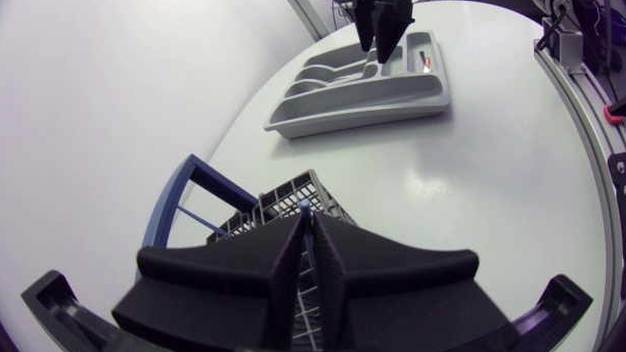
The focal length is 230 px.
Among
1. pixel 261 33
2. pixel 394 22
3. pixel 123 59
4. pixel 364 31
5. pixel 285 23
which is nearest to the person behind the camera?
pixel 394 22

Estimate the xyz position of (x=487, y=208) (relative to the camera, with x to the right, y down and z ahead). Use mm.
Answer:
(196, 41, 206)

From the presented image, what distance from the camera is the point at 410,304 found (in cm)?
4.0

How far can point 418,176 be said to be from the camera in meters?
0.283

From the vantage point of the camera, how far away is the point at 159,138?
0.566m

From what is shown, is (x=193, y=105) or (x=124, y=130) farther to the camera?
(x=193, y=105)

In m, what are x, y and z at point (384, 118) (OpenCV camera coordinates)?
(0.116, -0.092, 0.355)

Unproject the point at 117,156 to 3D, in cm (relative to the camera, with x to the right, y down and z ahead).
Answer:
(-52.7, -4.0, 45.8)

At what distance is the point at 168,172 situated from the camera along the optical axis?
591 millimetres

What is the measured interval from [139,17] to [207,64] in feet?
1.037

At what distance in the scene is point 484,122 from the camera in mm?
261

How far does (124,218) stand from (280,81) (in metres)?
0.675

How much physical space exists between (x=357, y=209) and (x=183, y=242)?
437 mm

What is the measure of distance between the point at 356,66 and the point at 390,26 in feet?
0.870

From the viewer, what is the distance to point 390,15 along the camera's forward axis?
8.73 inches

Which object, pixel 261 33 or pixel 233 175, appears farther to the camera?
pixel 261 33

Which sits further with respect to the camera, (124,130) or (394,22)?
(124,130)

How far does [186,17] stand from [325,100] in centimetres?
63.5

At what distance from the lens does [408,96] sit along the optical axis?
0.370m

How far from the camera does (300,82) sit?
0.516 m

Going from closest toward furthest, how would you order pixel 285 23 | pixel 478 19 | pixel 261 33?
pixel 478 19 → pixel 261 33 → pixel 285 23

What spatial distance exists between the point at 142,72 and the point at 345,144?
2.044ft

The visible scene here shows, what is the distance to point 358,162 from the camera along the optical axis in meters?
0.356
